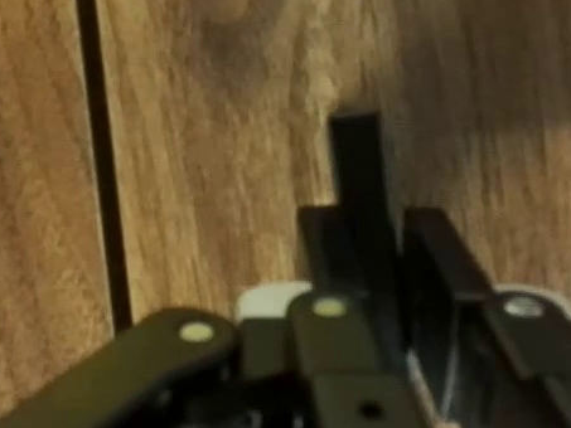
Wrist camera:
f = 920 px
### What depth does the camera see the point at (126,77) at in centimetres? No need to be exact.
19 cm

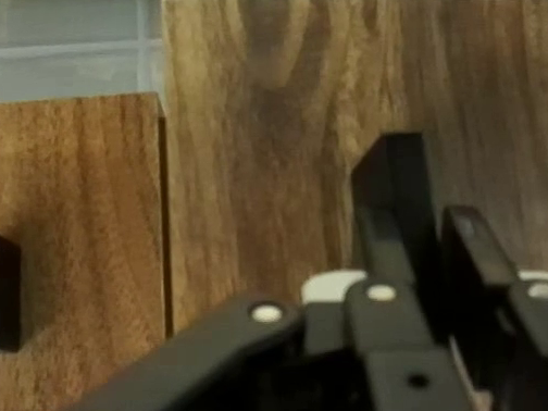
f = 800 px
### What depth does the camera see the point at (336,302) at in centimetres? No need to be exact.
14 cm

